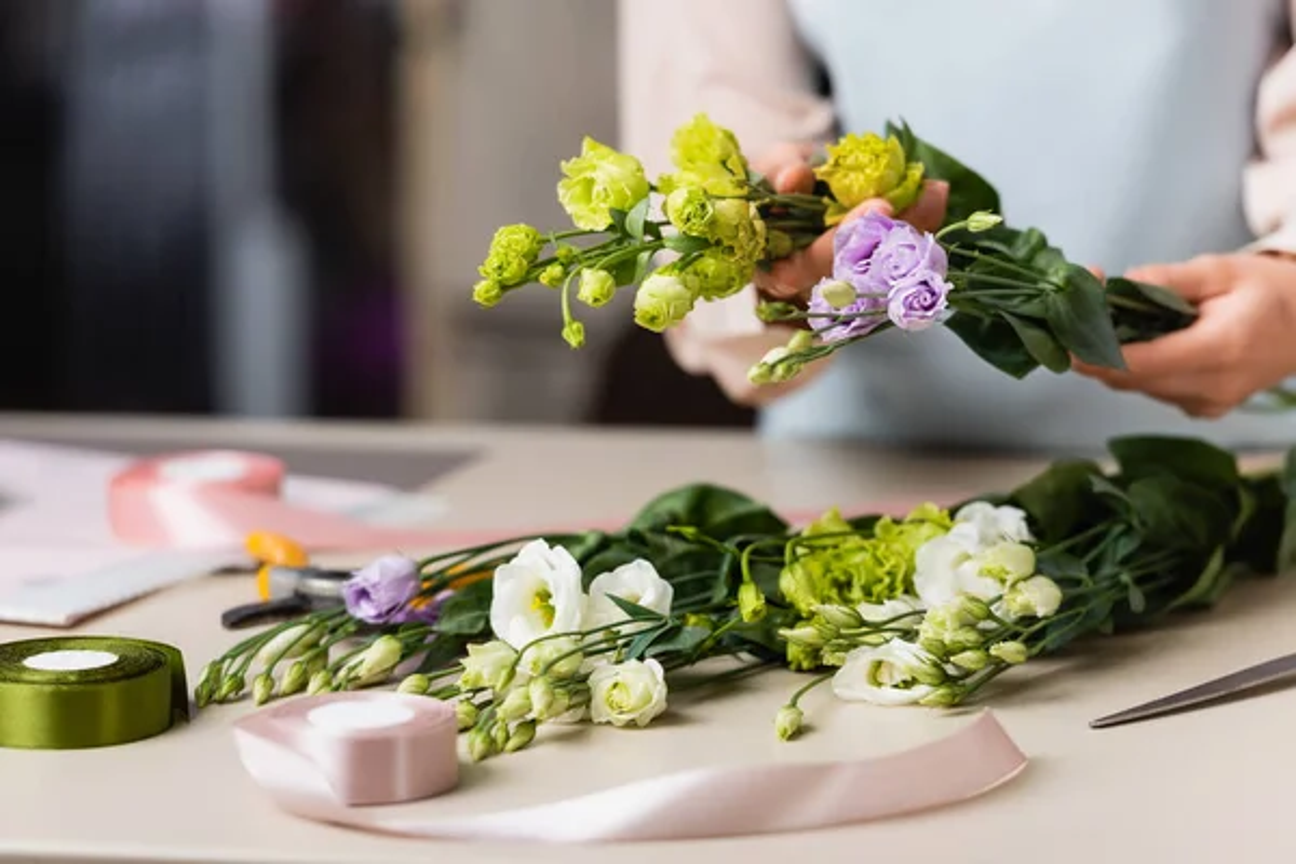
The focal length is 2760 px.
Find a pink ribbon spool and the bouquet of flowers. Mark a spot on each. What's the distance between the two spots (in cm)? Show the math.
Pink ribbon spool: at (363, 744), depth ≈ 105.4 cm
Bouquet of flowers: at (869, 258), depth ≈ 114.6 cm
Difference across the image ≈ 27.7 cm
Depth difference = 114.6 − 105.4 = 9.2 cm
Total distance = √(difference across the image² + depth difference²) = √(27.7² + 9.2²) = 29.2 cm
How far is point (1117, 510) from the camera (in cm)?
133.3
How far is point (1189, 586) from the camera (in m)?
1.36
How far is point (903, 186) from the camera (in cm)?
125.8
